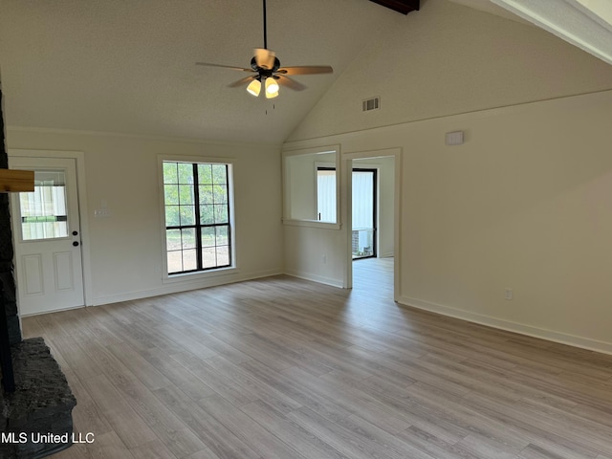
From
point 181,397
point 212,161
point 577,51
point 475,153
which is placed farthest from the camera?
point 212,161

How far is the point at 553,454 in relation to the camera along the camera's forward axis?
238 cm

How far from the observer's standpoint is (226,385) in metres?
3.29

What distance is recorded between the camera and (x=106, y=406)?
300 centimetres

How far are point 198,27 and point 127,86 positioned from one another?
4.08 feet

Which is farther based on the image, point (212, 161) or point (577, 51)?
point (212, 161)

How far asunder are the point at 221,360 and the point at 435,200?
3134mm

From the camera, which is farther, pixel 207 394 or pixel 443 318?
pixel 443 318

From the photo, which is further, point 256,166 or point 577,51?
point 256,166

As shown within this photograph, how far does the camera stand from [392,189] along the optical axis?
9445 mm

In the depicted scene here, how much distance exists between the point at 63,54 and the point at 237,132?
2.80 meters

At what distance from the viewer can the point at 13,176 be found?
1.08 m

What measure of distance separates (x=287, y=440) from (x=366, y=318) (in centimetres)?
251

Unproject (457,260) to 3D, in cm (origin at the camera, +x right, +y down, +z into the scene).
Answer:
(182, 37, 485)

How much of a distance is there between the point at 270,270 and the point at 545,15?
6365 millimetres

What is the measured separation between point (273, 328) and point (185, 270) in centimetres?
261

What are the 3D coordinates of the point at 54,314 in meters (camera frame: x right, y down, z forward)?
(-3.30, 1.11, 5.28)

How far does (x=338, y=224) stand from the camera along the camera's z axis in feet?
21.1

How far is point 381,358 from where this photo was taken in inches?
148

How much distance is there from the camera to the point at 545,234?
4.12 m

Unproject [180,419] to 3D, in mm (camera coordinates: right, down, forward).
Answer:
(-877, 1324, 2814)

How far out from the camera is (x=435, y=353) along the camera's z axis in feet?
12.7

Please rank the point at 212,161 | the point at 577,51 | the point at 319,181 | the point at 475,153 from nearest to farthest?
1. the point at 577,51
2. the point at 475,153
3. the point at 212,161
4. the point at 319,181
